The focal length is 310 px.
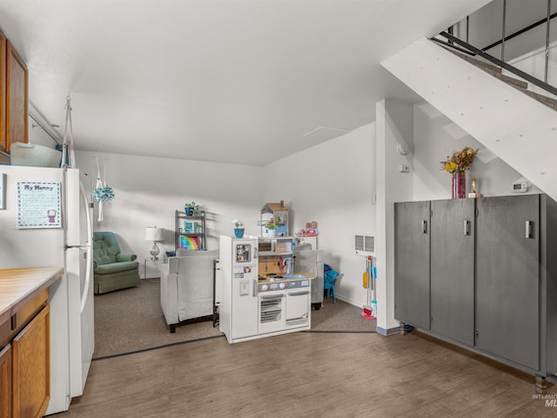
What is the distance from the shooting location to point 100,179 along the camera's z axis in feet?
19.0

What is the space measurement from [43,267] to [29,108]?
8.68ft

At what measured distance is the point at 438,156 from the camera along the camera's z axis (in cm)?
354

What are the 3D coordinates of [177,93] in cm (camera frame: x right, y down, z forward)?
(-109, -125, 327)

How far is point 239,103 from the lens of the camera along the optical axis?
3591mm

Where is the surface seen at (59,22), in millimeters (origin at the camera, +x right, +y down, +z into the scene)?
(-1501, -1279, 2033)

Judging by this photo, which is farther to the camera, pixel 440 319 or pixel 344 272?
pixel 344 272

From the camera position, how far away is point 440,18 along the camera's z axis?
2181 millimetres

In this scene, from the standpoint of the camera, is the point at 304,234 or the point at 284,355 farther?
the point at 304,234

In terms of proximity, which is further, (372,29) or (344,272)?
(344,272)

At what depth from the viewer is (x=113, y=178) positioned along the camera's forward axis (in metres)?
6.27

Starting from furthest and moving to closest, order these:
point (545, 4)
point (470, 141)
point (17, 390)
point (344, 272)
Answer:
point (344, 272) → point (470, 141) → point (545, 4) → point (17, 390)

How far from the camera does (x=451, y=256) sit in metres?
2.99

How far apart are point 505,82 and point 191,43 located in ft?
7.32

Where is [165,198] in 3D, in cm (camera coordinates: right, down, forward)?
(-253, -24, 676)

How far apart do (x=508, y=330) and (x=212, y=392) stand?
241cm

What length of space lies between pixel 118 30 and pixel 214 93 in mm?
1229

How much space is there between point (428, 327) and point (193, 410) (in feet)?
7.83

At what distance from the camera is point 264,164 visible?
7722mm

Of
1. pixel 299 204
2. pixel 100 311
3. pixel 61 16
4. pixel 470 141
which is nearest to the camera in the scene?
pixel 61 16

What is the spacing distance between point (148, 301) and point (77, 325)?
2.72m

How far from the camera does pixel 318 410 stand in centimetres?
214

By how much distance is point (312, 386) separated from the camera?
245 cm
